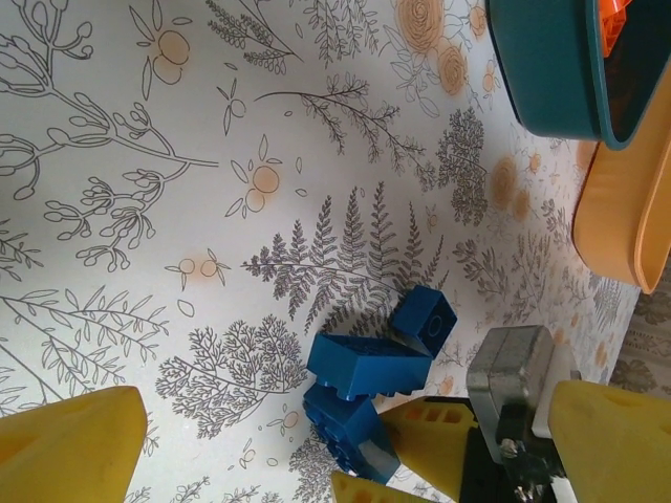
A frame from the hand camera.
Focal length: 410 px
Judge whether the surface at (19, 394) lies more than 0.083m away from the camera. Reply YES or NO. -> YES
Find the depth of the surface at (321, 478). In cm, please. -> About 23.4cm
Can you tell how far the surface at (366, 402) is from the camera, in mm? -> About 199mm
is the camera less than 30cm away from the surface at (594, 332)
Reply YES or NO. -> NO
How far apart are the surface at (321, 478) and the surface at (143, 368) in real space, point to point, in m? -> About 0.135m
